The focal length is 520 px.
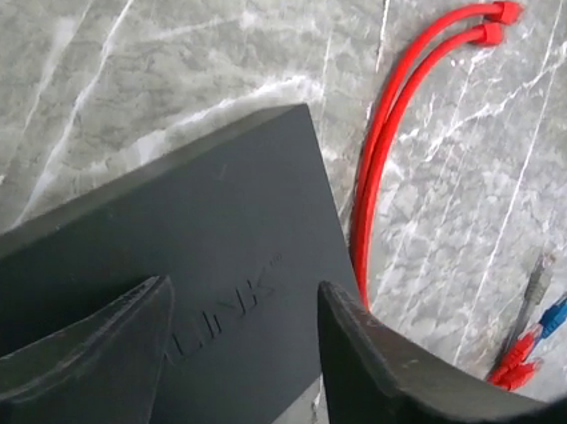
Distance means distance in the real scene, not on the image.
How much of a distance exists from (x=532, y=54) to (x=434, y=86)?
13.7 cm

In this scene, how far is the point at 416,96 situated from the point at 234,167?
15.2 centimetres

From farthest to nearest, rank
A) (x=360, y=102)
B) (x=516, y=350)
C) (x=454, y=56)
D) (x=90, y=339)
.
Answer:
(x=516, y=350)
(x=454, y=56)
(x=360, y=102)
(x=90, y=339)

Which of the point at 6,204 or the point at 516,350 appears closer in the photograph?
the point at 6,204

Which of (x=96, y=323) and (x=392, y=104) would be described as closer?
(x=96, y=323)

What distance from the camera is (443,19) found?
276 mm

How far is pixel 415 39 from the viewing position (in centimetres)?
27.8

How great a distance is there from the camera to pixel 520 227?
1.296ft

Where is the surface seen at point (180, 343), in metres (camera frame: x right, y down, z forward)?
(-0.031, 0.040, 0.157)

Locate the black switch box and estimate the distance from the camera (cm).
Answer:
[166, 252], 15.2 cm

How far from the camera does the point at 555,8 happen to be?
1.334 feet

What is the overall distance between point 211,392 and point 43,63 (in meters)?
0.113

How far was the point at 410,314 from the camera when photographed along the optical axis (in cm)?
29.7

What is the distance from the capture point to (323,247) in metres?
0.200

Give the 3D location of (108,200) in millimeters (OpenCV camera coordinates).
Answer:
(-48, -3, 140)

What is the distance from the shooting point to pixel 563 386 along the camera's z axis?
1.648 ft

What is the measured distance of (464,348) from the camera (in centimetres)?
34.7

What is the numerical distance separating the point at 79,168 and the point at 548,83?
0.375 metres
